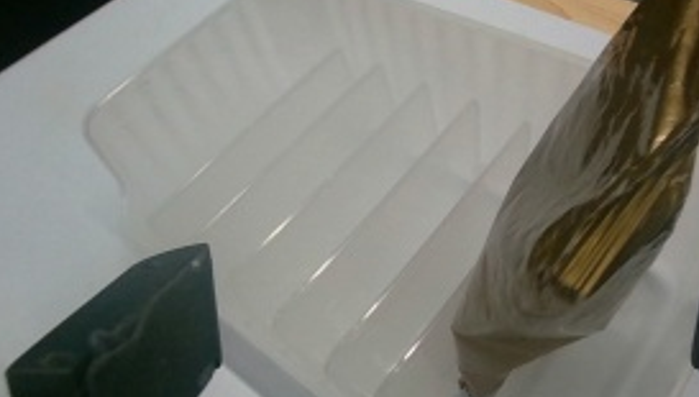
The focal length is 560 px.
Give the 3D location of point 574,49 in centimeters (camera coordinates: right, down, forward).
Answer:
(13.9, -9.1, 33.5)

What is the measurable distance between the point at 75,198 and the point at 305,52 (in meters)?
0.168

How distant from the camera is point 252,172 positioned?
25.6 centimetres

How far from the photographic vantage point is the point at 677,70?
91 mm

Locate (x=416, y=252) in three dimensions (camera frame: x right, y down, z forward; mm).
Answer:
(31, 25, 256)

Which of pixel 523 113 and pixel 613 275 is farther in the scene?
pixel 523 113

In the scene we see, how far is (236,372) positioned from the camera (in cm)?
25.5

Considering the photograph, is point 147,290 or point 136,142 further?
point 136,142

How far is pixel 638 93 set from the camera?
0.099 metres

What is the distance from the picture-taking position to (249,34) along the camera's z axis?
0.285 meters

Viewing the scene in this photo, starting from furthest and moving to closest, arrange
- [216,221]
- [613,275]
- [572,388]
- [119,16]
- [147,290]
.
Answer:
1. [119,16]
2. [216,221]
3. [572,388]
4. [613,275]
5. [147,290]

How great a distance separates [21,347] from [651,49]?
0.309 m

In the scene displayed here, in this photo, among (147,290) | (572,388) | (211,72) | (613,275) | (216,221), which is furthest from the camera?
(211,72)

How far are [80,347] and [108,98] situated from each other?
0.205 m

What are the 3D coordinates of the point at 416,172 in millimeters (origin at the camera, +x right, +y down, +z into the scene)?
(30, -11, 250)

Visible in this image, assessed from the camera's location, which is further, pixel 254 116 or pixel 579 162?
pixel 254 116

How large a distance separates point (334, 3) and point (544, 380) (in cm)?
19.8

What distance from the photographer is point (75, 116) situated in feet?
1.304

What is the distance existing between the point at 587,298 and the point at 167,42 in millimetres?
397

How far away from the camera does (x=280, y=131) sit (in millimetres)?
268

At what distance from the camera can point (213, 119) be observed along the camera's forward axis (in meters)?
0.281

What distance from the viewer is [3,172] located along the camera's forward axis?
377 mm

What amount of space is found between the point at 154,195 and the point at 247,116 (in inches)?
2.36
